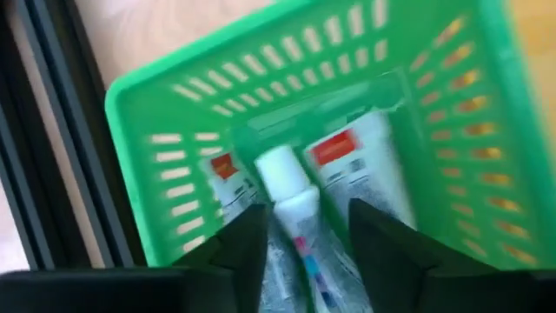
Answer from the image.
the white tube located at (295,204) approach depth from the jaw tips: 0.007 metres.
